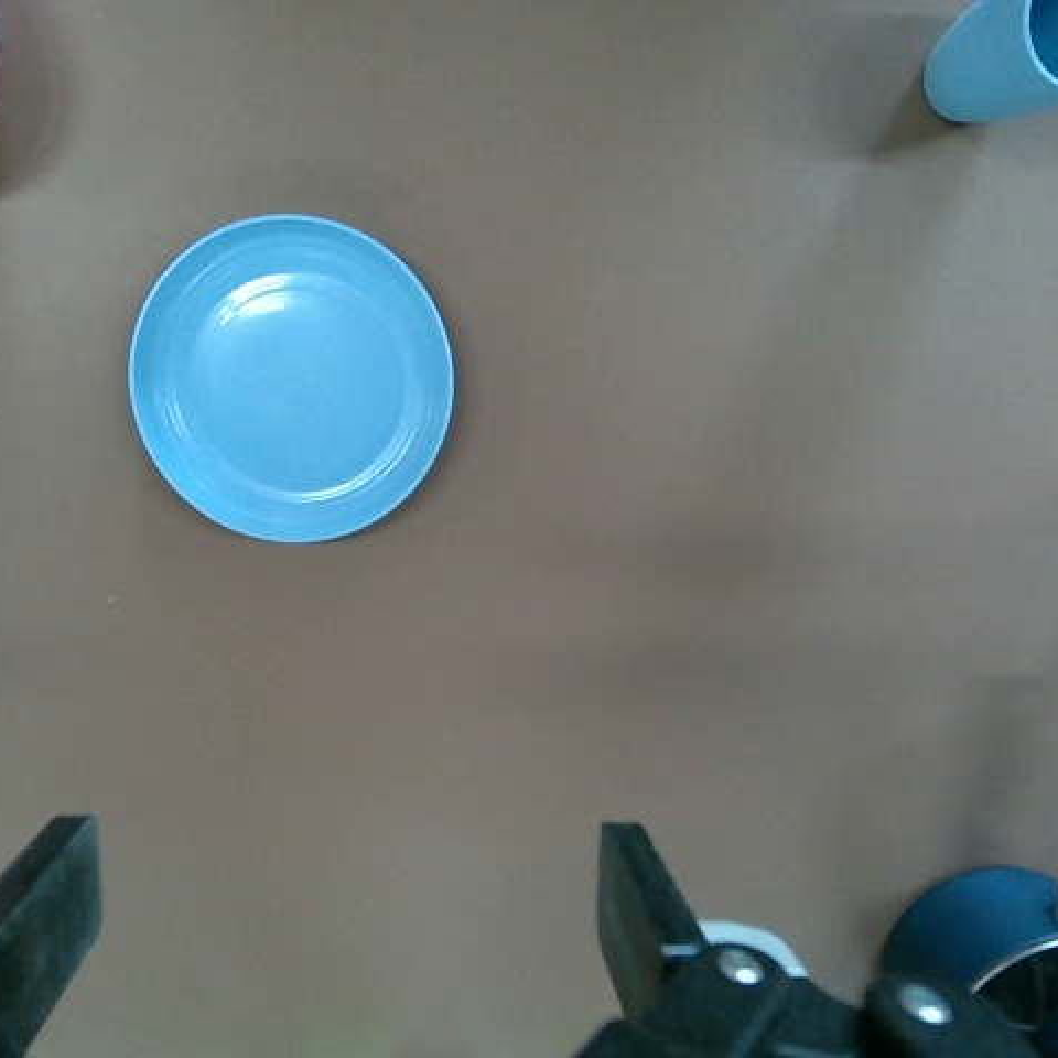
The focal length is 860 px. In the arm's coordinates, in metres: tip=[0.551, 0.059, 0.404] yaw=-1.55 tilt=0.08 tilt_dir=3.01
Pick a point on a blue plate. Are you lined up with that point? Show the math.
Blue plate: at (292, 353)
Spot straight below the gripper: (397, 506)
Gap right in the picture ~ -0.066 m
Gap up in the picture ~ 0.099 m
Picture right, in the arm's axes = (cos(yaw), sin(yaw)) = (cos(-1.55), sin(-1.55)) = (0.021, -1.000)
Picture up, in the arm's axes = (-sin(yaw), cos(yaw)) = (1.000, 0.021)
Move = gap right * picture right + gap up * picture up = -0.066 * (0.021, -1.000) + 0.099 * (1.000, 0.021) = (0.098, 0.068) m
Target = tip + move = (0.551, 0.059) + (0.098, 0.068) = (0.649, 0.127) m
Length of the move = sqrt(0.098**2 + 0.068**2) = 0.119 m
Lined up (within 0.02 m)? 0.119 >= 0.02, so no
